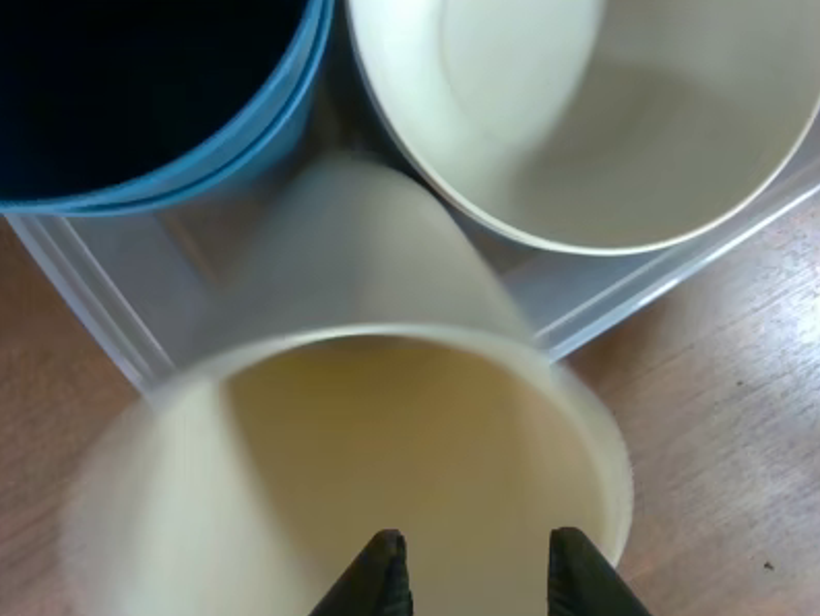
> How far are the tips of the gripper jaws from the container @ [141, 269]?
About 24.6 cm.
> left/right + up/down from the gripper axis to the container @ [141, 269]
Left: 14.6 cm and down: 3.2 cm.
